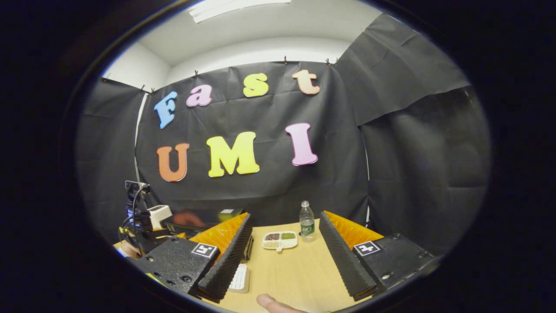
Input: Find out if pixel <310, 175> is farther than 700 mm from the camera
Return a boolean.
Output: true
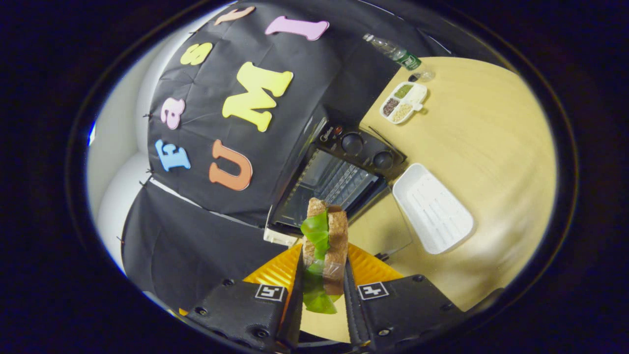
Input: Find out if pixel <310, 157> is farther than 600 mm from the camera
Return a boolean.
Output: false
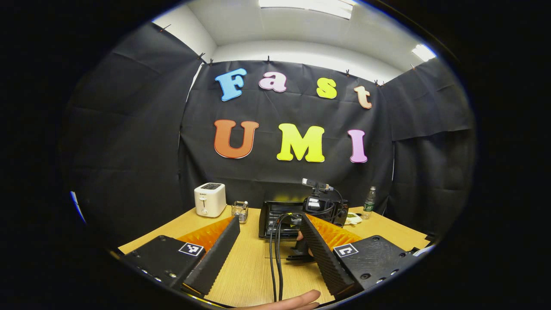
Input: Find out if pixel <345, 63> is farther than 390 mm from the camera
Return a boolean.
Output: true
